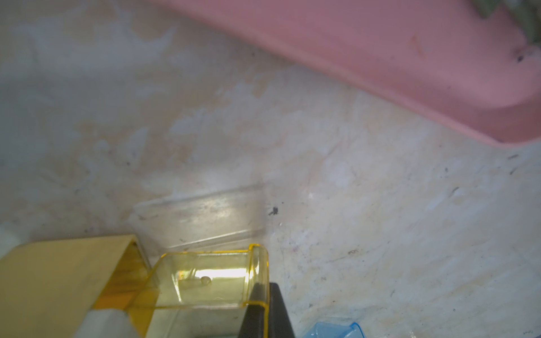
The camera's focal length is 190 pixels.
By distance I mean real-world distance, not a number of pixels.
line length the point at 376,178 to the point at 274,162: 57 millimeters
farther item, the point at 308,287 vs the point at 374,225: the point at 308,287
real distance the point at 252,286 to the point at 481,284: 248 millimeters
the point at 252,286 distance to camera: 84 millimeters
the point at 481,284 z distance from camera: 187 millimeters
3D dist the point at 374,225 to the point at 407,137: 55 millimeters
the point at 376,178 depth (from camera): 101 millimeters
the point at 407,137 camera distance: 90 millimeters
